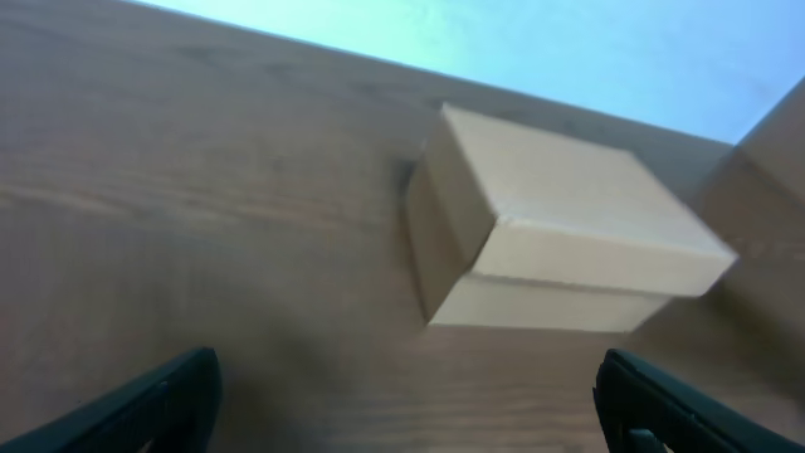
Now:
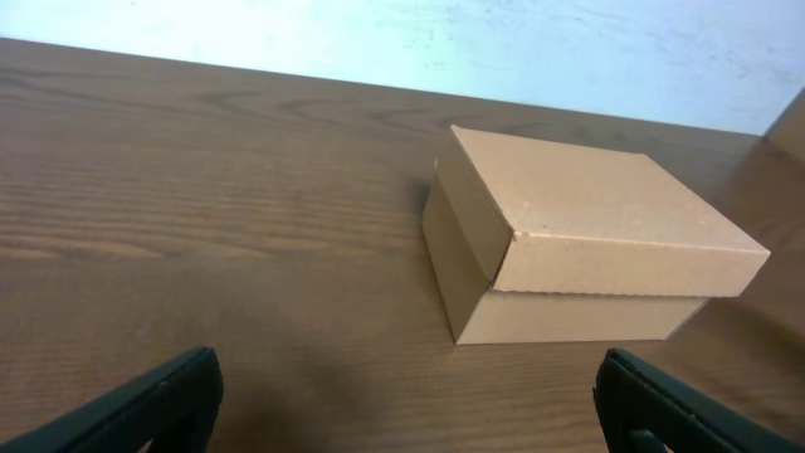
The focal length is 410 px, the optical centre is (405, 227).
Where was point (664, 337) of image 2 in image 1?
[628, 331]
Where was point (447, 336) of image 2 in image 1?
[419, 315]
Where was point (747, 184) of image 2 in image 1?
[717, 190]
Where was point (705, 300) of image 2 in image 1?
[669, 297]
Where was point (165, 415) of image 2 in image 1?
on the gripper
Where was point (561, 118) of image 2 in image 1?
[548, 109]
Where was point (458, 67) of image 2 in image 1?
[451, 46]
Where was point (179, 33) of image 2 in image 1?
out of view
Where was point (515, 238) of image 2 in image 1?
[498, 224]
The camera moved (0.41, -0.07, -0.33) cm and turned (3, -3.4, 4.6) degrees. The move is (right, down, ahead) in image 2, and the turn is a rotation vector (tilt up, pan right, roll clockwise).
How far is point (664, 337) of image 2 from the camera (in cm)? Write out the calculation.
Same point in image 1: (628, 331)
Lens distortion: small
Without the rotation = (628, 331) rotated by (-3, 3.4, -4.6) degrees = (673, 338)
Shift in x = 673 − 664 = 9 px, too small to triangulate
Depth by eye ≈ 33.6 cm
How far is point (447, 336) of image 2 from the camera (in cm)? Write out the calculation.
Same point in image 1: (419, 315)
Lens distortion: small
Without the rotation = (419, 315) rotated by (-3, 3.4, -4.6) degrees = (452, 336)
Shift in x = 452 − 447 = 5 px, too small to triangulate
Depth by eye ≈ 29.2 cm
